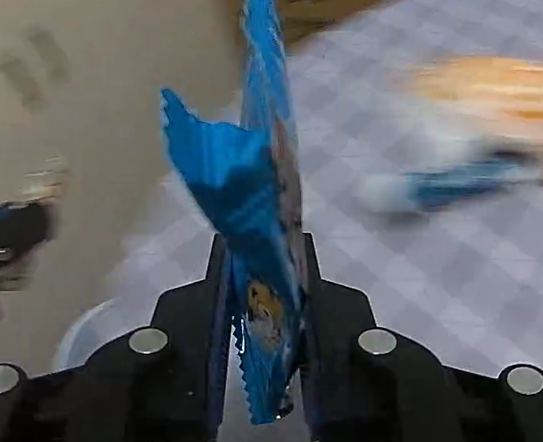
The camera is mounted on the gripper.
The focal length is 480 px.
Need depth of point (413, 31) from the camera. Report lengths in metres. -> 0.299 m.
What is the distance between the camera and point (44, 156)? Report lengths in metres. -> 0.766 m.
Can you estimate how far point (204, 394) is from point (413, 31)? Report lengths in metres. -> 0.291 m.
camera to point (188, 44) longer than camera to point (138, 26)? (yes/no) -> Yes.
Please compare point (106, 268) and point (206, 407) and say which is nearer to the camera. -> Point (206, 407).
